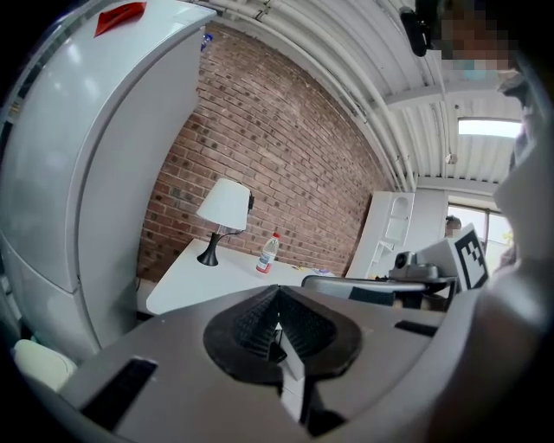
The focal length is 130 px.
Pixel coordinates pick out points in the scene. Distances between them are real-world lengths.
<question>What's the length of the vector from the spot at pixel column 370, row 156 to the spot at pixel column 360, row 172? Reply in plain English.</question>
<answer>Looks like 0.44 meters.</answer>
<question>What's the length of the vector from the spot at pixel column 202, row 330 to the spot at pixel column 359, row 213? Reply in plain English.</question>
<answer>Looks like 1.95 meters.</answer>
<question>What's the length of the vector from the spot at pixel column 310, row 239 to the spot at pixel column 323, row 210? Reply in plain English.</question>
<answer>Looks like 0.31 meters.</answer>
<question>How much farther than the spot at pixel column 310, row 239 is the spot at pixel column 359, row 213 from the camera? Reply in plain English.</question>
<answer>by 0.38 meters</answer>
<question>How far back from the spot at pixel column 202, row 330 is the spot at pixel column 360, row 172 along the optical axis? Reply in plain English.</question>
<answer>1.46 meters more distance.</answer>
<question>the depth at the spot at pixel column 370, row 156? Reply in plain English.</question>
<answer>The spot at pixel column 370, row 156 sits about 1.59 meters away.</answer>
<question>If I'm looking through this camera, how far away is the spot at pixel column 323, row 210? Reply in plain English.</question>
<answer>1.25 meters from the camera.</answer>
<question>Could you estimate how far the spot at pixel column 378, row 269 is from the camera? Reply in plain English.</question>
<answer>Close to 1.52 meters.</answer>
